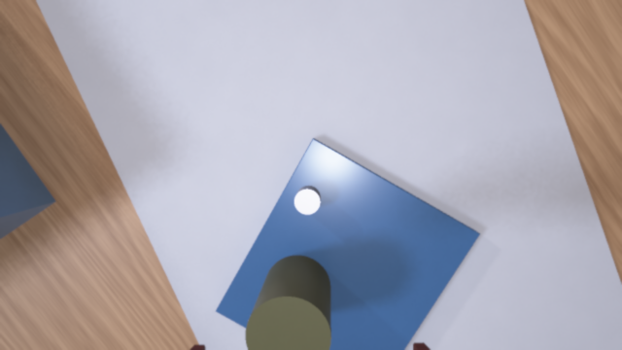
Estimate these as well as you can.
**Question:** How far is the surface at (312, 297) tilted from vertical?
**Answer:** 0°

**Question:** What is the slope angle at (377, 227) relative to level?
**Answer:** 0°

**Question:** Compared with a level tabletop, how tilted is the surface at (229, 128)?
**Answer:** 0°

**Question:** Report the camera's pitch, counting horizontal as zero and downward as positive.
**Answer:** 82°

